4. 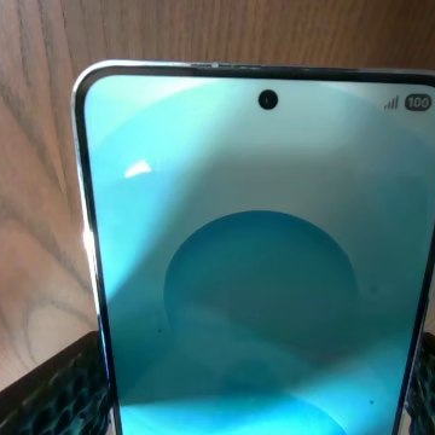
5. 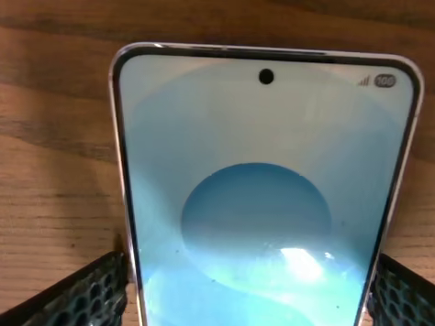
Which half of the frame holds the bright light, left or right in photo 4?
left
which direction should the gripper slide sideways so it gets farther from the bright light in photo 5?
left
